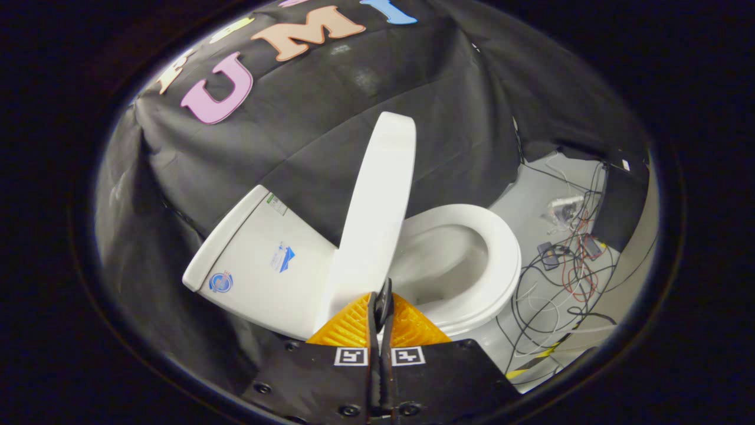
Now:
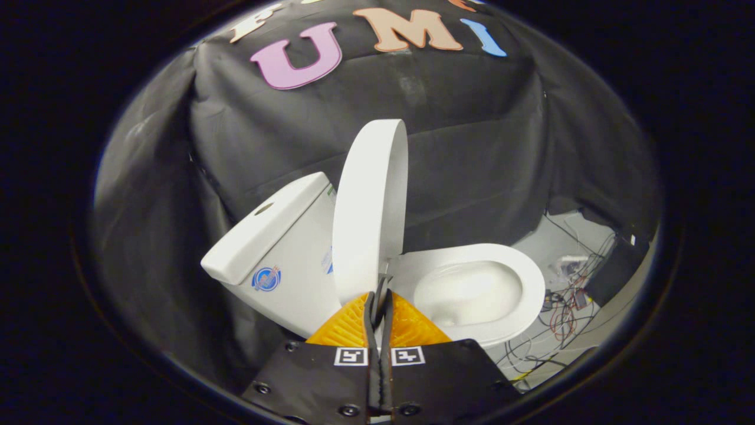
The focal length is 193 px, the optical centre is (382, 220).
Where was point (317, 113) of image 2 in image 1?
[250, 133]
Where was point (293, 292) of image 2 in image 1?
[250, 292]
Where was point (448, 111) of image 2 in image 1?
[369, 91]
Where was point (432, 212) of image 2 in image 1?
hidden
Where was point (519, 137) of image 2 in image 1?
[461, 95]
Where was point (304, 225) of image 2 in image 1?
[246, 234]
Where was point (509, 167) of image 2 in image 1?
[461, 127]
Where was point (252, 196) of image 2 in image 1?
hidden
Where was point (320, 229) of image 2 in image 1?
[265, 235]
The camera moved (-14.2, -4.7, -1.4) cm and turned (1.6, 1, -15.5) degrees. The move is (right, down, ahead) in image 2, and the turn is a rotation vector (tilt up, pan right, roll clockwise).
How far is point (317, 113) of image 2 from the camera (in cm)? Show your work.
Same point in image 1: (250, 133)
Lens distortion: too large to triangulate
Depth: about 47.7 cm
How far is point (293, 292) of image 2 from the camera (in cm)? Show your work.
Same point in image 1: (250, 292)
Lens distortion: too large to triangulate
Depth: about 27.8 cm
